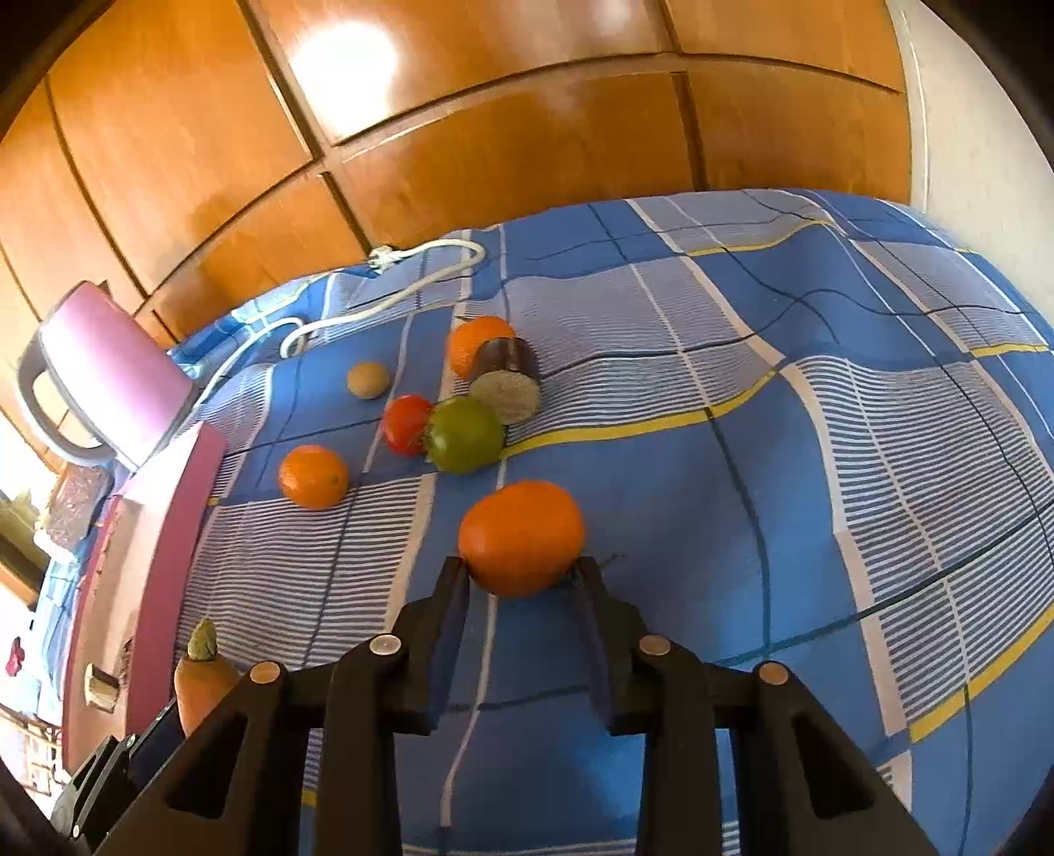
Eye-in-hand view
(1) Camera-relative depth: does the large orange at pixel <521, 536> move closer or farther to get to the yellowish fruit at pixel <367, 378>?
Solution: farther
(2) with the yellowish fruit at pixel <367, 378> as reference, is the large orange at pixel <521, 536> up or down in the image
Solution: down
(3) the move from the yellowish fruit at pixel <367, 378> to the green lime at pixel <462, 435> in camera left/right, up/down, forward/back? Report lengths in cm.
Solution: 7.1 to the right, 4.1 down, 7.2 back
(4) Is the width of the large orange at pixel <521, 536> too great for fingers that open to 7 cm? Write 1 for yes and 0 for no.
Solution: 0
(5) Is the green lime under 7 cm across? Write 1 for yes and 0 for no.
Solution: 1
